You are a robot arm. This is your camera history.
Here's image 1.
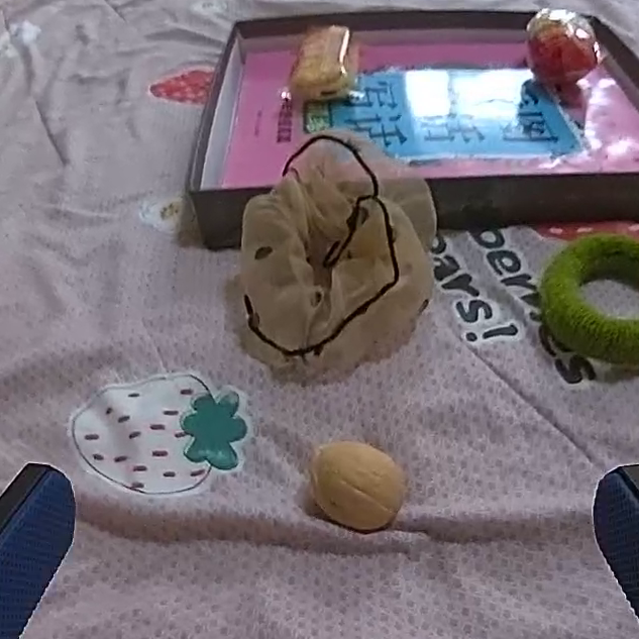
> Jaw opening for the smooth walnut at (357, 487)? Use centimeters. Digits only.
3.4
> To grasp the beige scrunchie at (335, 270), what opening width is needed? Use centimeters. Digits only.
8.4
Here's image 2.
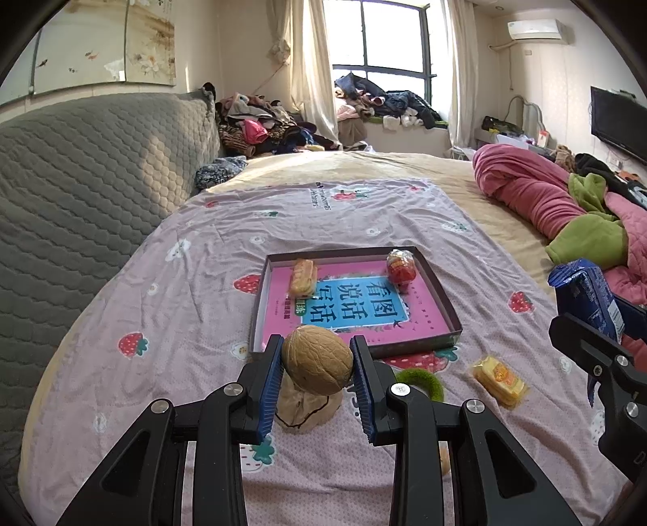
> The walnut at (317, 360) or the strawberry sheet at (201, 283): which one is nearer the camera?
walnut
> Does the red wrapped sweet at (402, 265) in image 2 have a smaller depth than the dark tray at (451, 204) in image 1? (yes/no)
no
